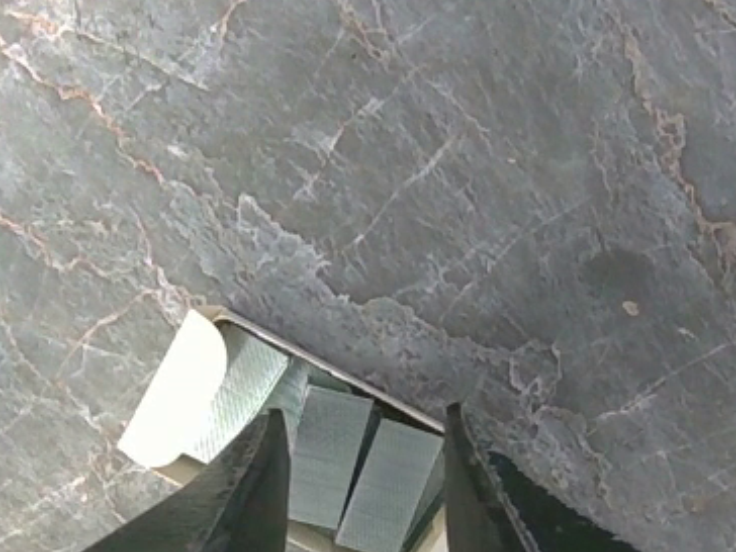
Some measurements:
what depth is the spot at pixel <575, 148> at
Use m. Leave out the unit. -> 0.164
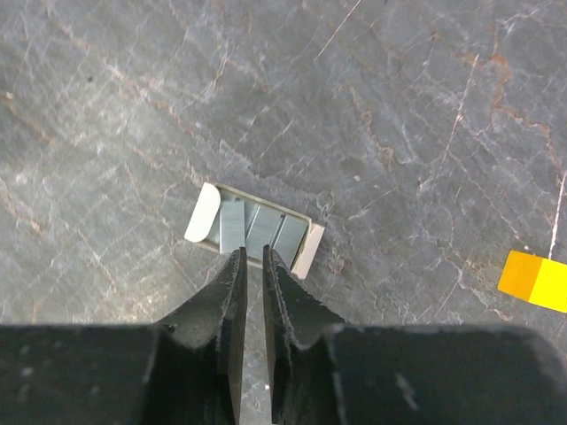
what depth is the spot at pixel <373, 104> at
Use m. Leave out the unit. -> 0.213
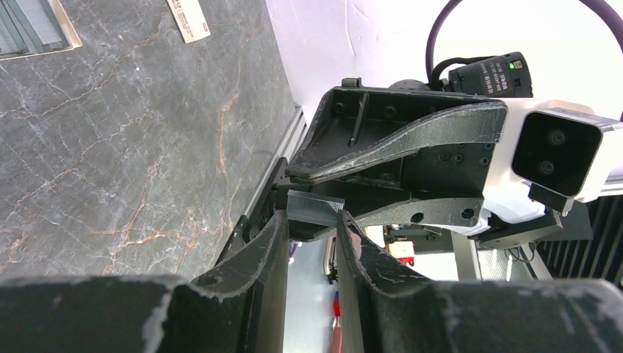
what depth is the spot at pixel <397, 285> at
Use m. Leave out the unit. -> 0.067
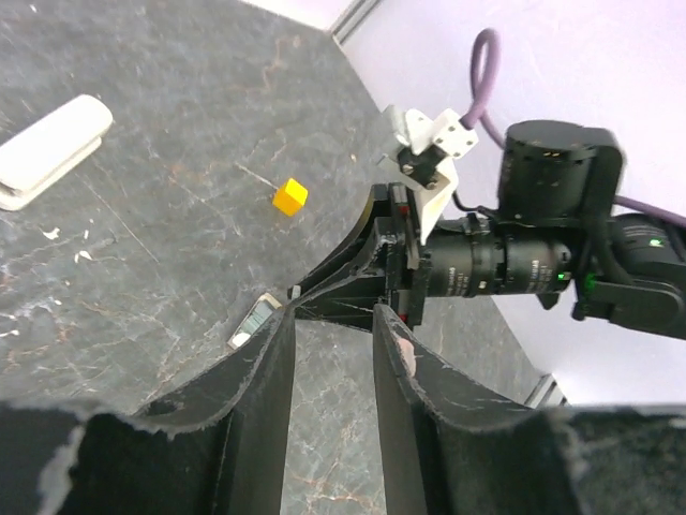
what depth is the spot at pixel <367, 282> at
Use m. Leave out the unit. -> 0.329
